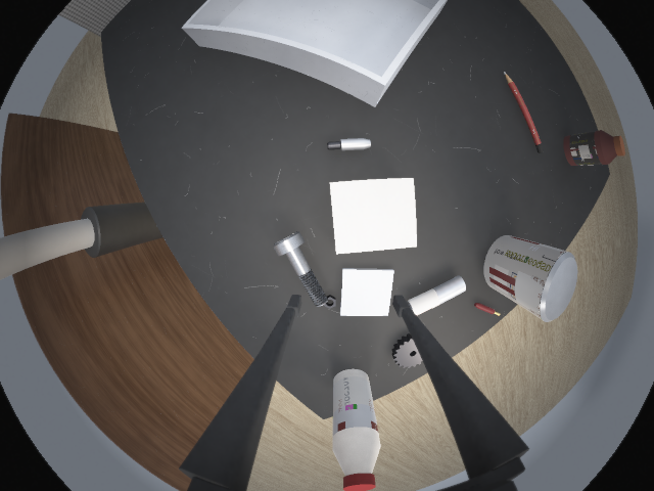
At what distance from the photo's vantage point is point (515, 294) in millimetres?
169

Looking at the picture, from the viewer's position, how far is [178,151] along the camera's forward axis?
0.214 m

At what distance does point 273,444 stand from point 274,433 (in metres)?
0.259

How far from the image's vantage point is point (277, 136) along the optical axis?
211mm

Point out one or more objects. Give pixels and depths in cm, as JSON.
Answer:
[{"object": "bolt", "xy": [301, 266], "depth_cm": 21.4}, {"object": "gear", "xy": [405, 352], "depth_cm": 24.3}, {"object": "block", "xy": [374, 215], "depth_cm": 19.1}, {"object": "bottle", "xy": [355, 430], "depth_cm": 16.6}, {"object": "plug", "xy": [349, 144], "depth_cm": 20.0}, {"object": "nut", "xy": [330, 305], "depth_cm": 24.1}]

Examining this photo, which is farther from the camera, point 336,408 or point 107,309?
point 107,309

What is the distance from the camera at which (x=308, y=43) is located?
0.600ft

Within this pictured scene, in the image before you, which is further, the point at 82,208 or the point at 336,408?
the point at 82,208

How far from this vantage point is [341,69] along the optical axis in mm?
157

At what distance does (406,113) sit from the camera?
0.202 m

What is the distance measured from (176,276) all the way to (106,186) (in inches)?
15.53

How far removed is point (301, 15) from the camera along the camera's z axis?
172mm

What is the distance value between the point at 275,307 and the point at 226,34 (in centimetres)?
32.7

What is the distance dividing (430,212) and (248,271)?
0.215 m

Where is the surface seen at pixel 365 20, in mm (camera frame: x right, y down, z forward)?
(49, -284, 172)

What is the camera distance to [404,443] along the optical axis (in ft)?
4.604

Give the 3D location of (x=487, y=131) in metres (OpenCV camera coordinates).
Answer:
(0.203, -0.143, 0.199)

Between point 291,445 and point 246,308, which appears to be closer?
point 246,308
